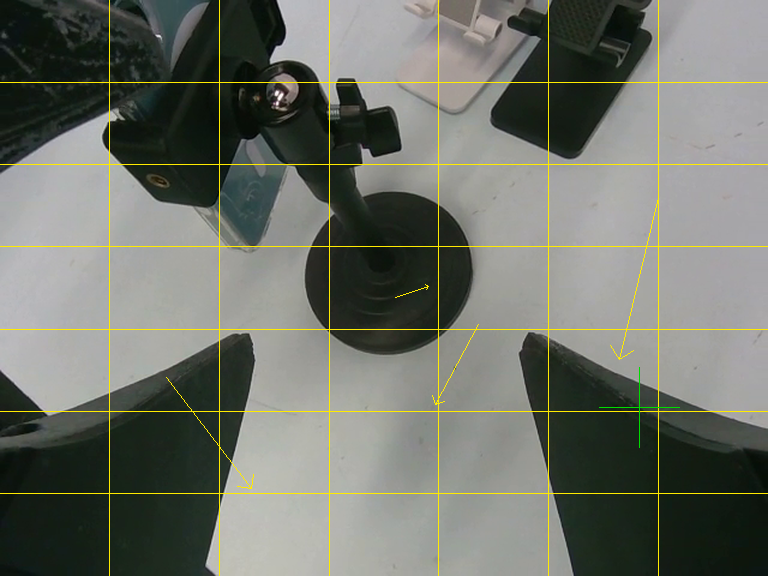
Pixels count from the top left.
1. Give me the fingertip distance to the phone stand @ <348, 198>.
9.0 cm
